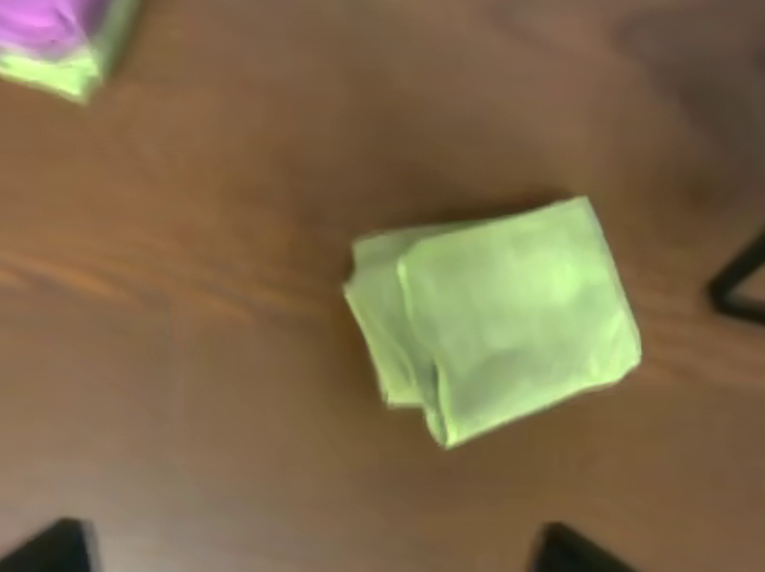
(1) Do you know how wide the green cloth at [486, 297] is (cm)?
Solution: 15.2 centimeters
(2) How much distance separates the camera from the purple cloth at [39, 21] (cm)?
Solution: 32.1 centimeters
